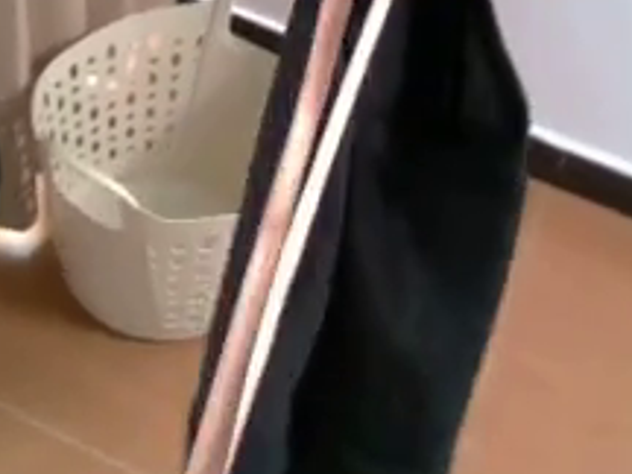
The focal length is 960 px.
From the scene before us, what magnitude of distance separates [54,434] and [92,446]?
0.179ft

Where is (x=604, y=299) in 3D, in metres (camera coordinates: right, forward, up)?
(0.467, 1.588, -0.099)

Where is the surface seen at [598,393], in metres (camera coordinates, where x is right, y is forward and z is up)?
(0.422, 1.473, -0.231)

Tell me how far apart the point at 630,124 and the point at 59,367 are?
100.3 centimetres

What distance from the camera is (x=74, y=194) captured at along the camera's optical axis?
1.166 meters

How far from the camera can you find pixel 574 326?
61.00 inches

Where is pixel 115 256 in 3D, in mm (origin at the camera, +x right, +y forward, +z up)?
(-258, 1231, -22)

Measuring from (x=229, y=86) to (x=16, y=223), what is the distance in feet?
1.282

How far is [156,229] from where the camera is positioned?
114.9 centimetres

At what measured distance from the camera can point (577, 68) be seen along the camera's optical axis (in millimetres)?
1591

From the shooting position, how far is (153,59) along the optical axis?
1.424 m

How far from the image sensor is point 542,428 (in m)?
1.418

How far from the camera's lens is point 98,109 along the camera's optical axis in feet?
4.658

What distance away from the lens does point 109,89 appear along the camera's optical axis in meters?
1.414

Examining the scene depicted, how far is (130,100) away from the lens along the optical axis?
1459 millimetres
